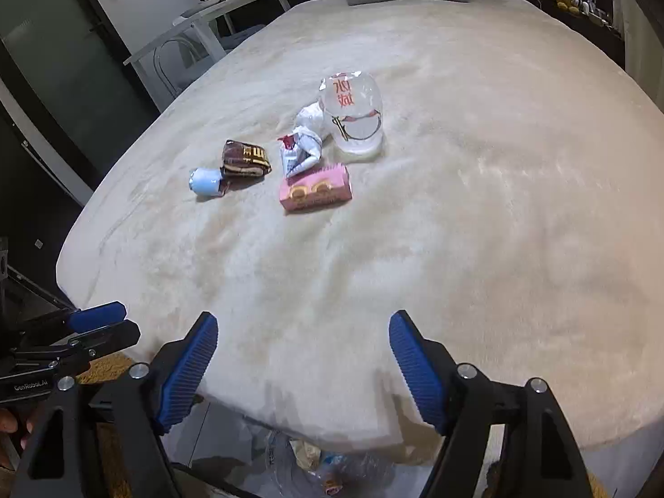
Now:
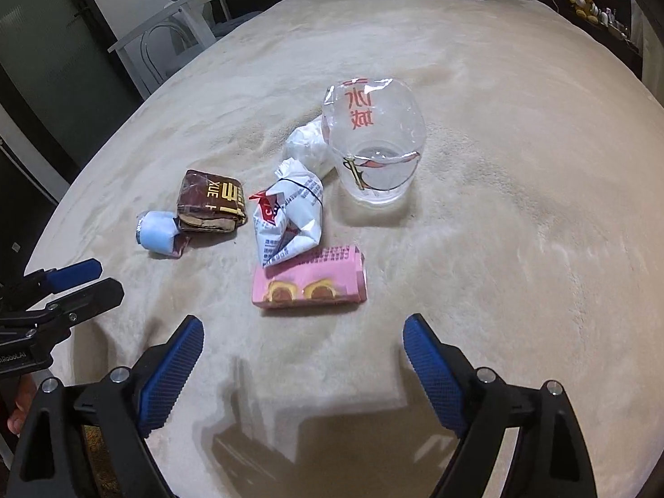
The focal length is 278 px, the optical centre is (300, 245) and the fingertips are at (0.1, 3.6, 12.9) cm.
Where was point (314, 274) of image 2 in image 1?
[317, 178]
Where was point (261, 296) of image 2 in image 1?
[285, 196]
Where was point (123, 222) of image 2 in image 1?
[171, 184]
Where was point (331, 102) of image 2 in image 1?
[323, 89]
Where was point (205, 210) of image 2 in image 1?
[243, 162]
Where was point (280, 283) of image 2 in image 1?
[297, 187]
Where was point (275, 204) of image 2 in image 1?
[292, 141]
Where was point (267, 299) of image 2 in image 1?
[289, 196]
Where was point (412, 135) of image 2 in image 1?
[371, 100]
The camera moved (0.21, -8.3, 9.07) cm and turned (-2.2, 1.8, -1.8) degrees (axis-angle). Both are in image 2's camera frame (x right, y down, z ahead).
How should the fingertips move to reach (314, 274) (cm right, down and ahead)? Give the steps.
Match in image 1: (317, 178)
Lens distortion: small
Without the rotation = (317, 178) rotated by (2.2, -1.8, 1.8) degrees = (311, 167)
Disparity in y = 167 − 274 = -107 px
Pixels from centre = 167 − 245 = -78 px
Depth = (focal length × move down − pixels from centre × move ahead) / disparity = (278 × (-8.3) − (-78) × 9.07) / (-107) = (-2307.4 − (-707.46)) / (-107) = -1599.94 / (-107) = 15.0 cm
Right of the camera = (x − centre x) × depth / focal length = (314 − 300) × 15.0 / 278 = 0.8 cm
Down from the camera = (y − centre y) × depth / focal length = (274 − 245) × 15.0 / 278 = 1.6 cm
From the fingertips = (right, down, depth) − fingertips = (0.8, 1.6, 15.0) − (0.1, 3.6, 12.9) = (0.7, -2.0, 2.1) cm
Between the fingers? no
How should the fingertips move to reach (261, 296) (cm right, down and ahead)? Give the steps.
Match in image 1: (285, 196)
Lens distortion: small
Without the rotation = (285, 196) rotated by (2.2, -1.8, 1.8) degrees = (278, 184)
Disparity in y = 184 − 296 = -112 px
Pixels from centre = 184 − 245 = -61 px
Depth = (focal length × move down − pixels from centre × move ahead) / disparity = (278 × (-8.3) − (-61) × 9.07) / (-112) = (-2307.4 − (-553.27)) / (-112) = -1754.13 / (-112) = 15.7 cm
Right of the camera = (x − centre x) × depth / focal length = (261 − 300) × 15.7 / 278 = -2.2 cm
Down from the camera = (y − centre y) × depth / focal length = (296 − 245) × 15.7 / 278 = 2.9 cm
From the fingertips = (right, down, depth) − fingertips = (-2.2, 2.9, 15.7) − (0.1, 3.6, 12.9) = (-2.3, -0.7, 2.8) cm
Between the fingers? no
